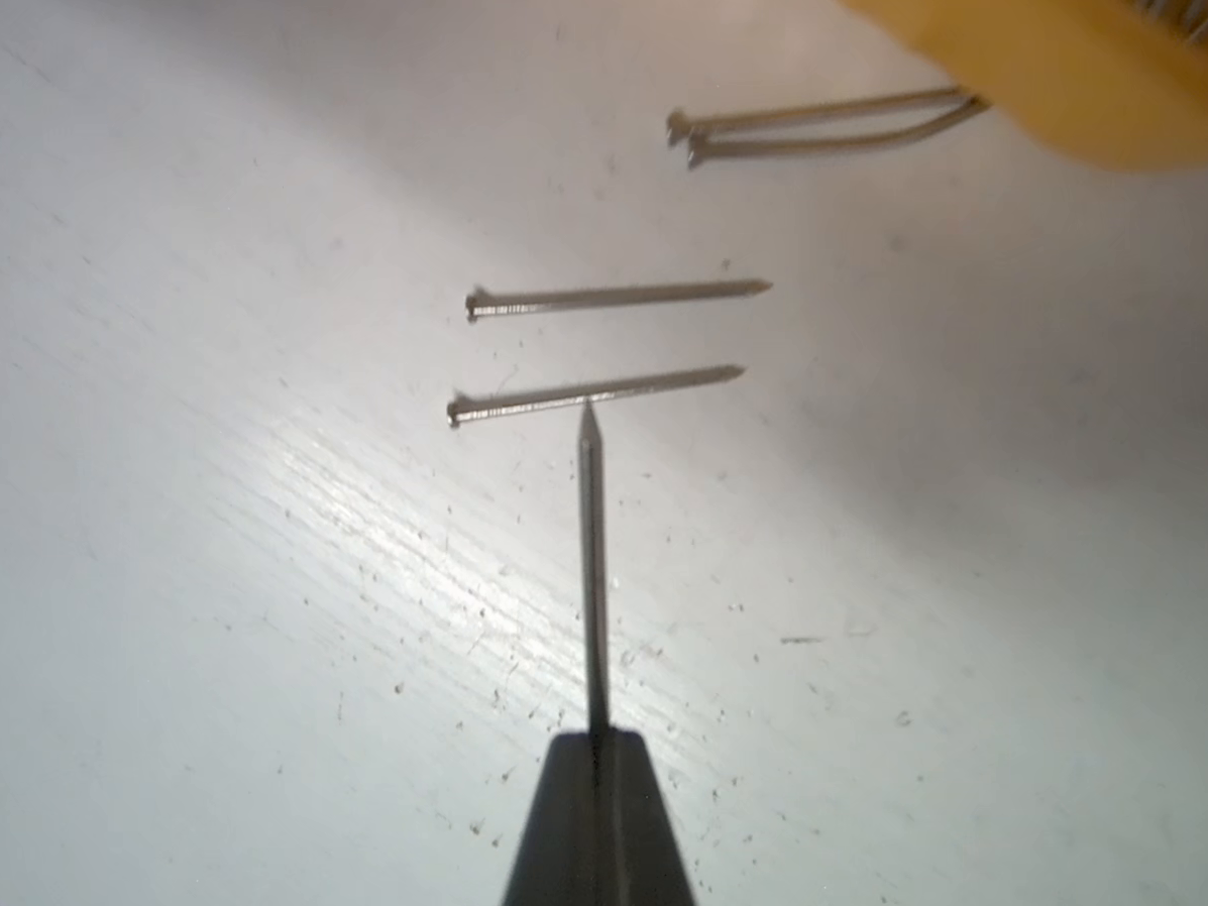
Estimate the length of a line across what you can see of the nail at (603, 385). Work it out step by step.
Real size ≈ 7.2 cm
Endpoints: (447, 412), (728, 365)
Size in the image = √((728 - 447)² + (412 - 365)²) = 285 px
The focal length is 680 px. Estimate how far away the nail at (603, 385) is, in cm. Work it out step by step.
Distance = focal length × real size / size in the image = 680 × 7.2 / 285 = 17.2 cm
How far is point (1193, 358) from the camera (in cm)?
16.0
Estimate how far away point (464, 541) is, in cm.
18.0
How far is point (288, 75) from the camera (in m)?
0.17
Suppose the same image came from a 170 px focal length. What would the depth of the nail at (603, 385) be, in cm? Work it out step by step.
Distance = focal length × real size / size in the image = 170 × 7.2 / 285 = 4.3 cm
